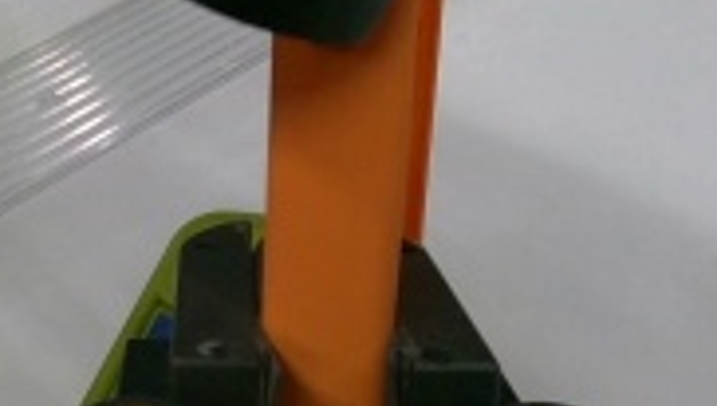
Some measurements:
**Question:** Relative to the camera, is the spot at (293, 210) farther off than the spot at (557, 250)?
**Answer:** no

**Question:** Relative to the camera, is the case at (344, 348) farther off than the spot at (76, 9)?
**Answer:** no

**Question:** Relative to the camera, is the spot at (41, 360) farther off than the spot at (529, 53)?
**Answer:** no

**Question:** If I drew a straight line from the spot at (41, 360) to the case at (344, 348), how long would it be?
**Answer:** 179 millimetres

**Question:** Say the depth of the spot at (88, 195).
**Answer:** 287 millimetres

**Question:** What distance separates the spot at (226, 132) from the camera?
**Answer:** 309 millimetres

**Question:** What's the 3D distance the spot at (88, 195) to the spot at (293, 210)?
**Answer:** 230 millimetres

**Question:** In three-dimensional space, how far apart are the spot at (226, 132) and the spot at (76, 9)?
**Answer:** 137 millimetres

